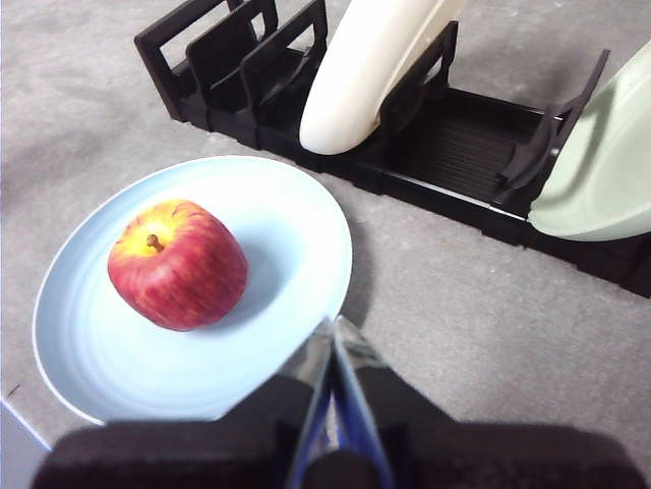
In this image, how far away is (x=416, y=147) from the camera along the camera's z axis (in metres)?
0.358

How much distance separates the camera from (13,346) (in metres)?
0.298

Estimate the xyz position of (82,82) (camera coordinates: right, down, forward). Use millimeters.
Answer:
(-265, -170, 487)

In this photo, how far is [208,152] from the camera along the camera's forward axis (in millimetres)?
393

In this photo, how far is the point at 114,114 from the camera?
442mm

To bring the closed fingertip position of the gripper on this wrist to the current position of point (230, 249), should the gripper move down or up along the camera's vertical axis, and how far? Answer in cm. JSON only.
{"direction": "up", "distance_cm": 2.3}

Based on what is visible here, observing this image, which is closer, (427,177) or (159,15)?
(427,177)

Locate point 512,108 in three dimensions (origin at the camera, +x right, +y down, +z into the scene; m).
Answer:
(0.135, -0.102, 0.350)

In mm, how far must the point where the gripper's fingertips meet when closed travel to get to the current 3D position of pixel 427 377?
140

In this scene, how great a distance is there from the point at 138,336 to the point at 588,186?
0.295 m

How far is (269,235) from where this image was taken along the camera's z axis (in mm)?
323

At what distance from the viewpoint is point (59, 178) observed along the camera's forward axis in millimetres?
394

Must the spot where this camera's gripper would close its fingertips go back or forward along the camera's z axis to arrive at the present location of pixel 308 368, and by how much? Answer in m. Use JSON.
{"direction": "back", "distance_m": 0.035}

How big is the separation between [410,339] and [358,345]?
164mm

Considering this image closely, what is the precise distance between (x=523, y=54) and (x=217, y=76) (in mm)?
274

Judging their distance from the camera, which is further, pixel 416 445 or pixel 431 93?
pixel 431 93

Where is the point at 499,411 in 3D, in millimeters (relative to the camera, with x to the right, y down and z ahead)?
(86, 87, 239)

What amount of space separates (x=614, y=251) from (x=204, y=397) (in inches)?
9.57

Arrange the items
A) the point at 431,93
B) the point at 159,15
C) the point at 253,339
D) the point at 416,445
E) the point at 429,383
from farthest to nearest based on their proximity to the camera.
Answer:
the point at 159,15 > the point at 431,93 > the point at 253,339 > the point at 429,383 > the point at 416,445

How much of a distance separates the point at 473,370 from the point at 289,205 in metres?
0.165

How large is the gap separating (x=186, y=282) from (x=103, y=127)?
0.274m

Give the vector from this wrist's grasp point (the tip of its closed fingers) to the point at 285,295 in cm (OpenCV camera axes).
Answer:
(-3.0, 0.7, 15.5)

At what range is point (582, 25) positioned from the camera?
17.03 inches

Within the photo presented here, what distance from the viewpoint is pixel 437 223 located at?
316mm

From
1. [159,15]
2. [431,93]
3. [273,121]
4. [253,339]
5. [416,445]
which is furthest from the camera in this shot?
[159,15]

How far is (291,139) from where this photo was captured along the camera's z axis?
0.354 m

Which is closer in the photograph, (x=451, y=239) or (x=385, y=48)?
(x=385, y=48)
